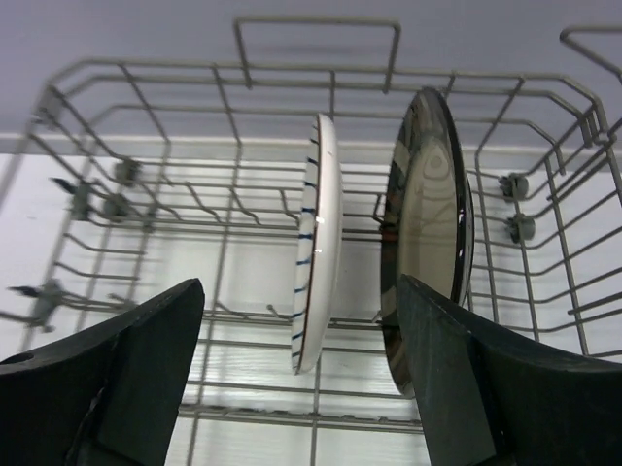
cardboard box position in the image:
not in frame
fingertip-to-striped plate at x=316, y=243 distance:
6.4 centimeters
